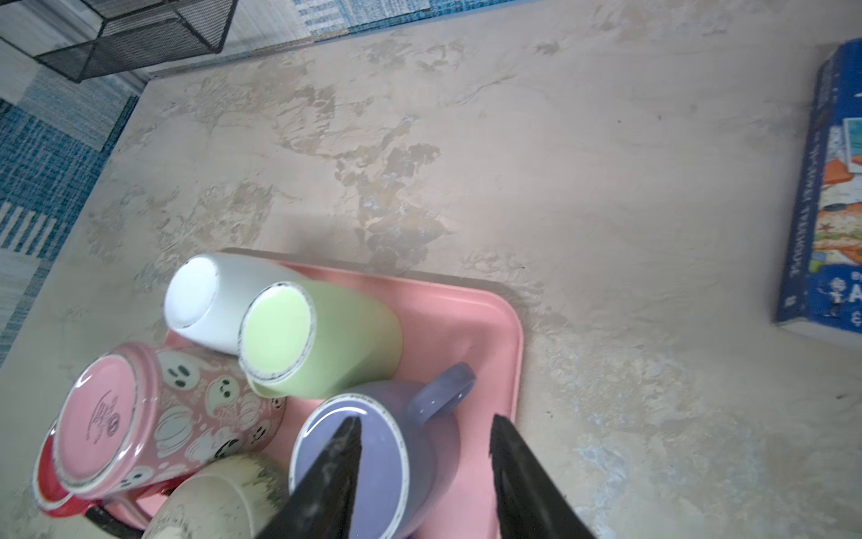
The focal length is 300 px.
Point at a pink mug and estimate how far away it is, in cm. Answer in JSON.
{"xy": [163, 410], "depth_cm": 18.8}
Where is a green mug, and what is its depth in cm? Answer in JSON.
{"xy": [321, 341], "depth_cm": 17.4}
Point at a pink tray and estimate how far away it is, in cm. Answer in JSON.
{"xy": [462, 324], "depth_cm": 25.2}
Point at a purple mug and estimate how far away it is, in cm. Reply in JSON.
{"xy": [411, 439], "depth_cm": 16.1}
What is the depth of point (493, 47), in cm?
33.9
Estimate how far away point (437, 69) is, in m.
0.355
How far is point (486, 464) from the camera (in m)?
0.217
